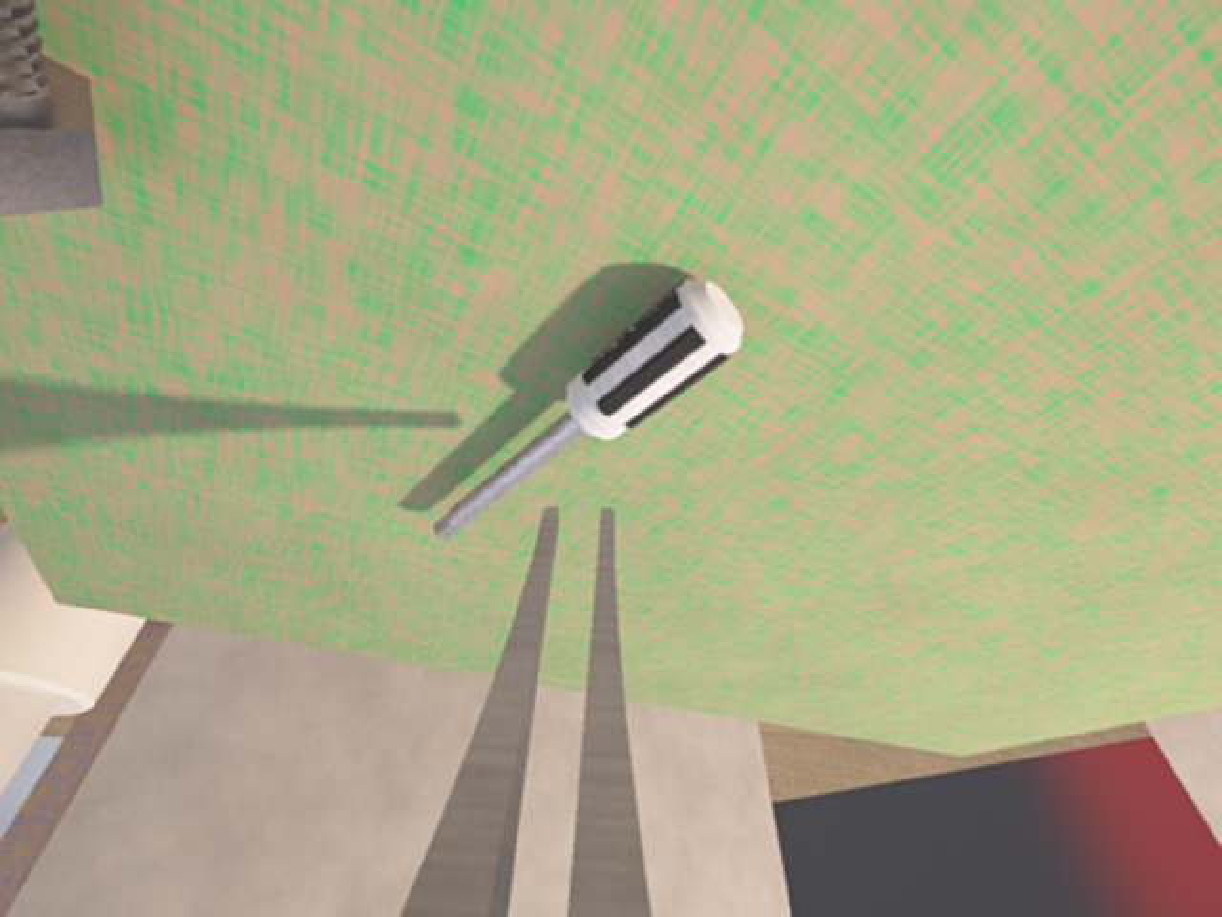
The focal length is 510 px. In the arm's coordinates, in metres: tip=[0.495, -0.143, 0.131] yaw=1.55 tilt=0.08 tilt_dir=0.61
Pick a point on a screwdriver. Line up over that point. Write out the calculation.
Screwdriver: pixel (621, 386)
Spot straight below the gripper: (584, 416)
Error right in the picture ≈ 0.009 m
Error up in the picture ≈ 0.027 m
Picture right, in the arm's axes = (cos(yaw), sin(yaw)) = (cos(1.55), sin(1.55)) = (0.021, 1.000)
Picture up, in the arm's axes = (-sin(yaw), cos(yaw)) = (-1.000, 0.021)
Move = error right × picture right + error up × picture up = 0.009 × (0.021, 1.000) + 0.027 × (-1.000, 0.021) = (-0.027, 0.010) m
Goal = tip + move = (0.495, -0.143) + (-0.027, 0.010) = (0.468, -0.133) m
Length of the move = √((-0.027)² + 0.010²) = 0.029 m
Lined up to begin with (within 0.02 m)? 0.029 ≥ 0.02, so no
